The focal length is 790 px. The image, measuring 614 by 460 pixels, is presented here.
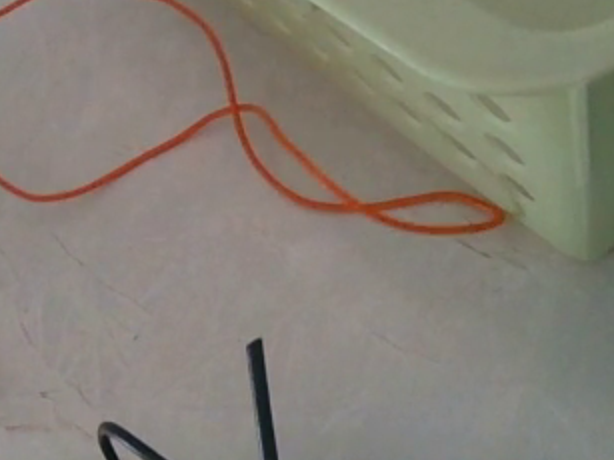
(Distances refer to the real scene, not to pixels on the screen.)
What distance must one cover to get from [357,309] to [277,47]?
79mm

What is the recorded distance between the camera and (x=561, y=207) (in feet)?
0.455

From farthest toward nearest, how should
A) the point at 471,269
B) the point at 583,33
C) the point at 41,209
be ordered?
the point at 41,209 → the point at 471,269 → the point at 583,33

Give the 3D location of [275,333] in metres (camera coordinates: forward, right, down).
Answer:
(0.179, -0.007, 0.023)

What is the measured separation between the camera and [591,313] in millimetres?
158

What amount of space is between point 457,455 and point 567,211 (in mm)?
53

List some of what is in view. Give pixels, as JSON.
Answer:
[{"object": "long orange cable", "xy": [73, 177]}, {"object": "black strand", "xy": [261, 407]}]

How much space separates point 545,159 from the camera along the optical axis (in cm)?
12.4

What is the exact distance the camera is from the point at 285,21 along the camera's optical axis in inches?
7.24

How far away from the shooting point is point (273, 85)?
0.208 m

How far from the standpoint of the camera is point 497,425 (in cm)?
15.5

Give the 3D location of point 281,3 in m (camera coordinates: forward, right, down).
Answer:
(0.171, -0.006, -0.049)

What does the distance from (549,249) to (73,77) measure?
0.486 ft

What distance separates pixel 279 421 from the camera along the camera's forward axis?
170 mm

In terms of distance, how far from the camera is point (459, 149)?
16.0 centimetres

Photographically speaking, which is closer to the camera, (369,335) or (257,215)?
(369,335)

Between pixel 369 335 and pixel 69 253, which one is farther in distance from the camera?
pixel 69 253

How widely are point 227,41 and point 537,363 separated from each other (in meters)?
0.121
